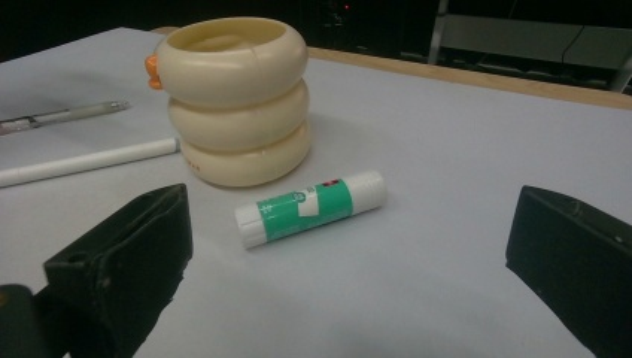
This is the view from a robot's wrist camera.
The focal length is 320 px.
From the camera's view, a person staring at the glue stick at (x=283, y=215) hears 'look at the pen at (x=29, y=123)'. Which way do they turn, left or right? left
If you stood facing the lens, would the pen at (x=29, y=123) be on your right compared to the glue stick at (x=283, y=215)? yes
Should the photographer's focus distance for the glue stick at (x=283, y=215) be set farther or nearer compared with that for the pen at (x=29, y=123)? nearer
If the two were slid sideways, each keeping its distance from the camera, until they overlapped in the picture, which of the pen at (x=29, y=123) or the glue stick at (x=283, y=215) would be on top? the glue stick
